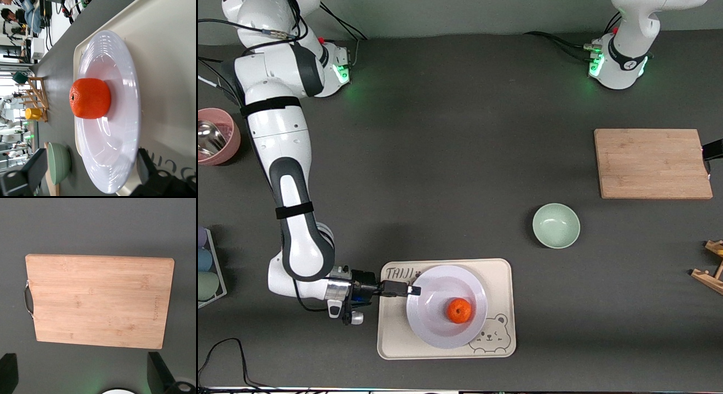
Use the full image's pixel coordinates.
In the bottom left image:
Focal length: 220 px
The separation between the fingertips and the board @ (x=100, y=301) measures 36.7 cm.
